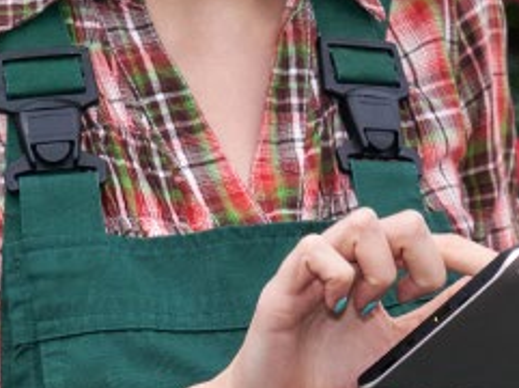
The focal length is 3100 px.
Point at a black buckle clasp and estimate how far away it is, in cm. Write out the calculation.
Location: (48, 117)
Edge pixels: (39, 50), (54, 171)
Apparent span = √((54 − 39)² + (171 − 50)²) = 122 px
Real span ≈ 6.1 cm
Depth = focal length × real span / apparent span = 3100 × 6.1 / 122 = 155.0 cm
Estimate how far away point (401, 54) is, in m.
1.692
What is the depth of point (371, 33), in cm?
167.4
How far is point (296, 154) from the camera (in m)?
1.637
